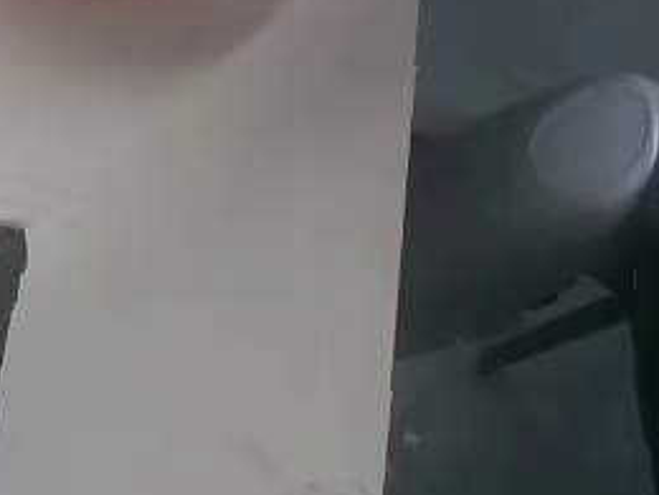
range to the surface at (166, 135): 323 mm
range to the surface at (247, 376): 292 mm
the surface at (313, 211) camera range: 321 mm
distance camera to the surface at (214, 244): 308 mm
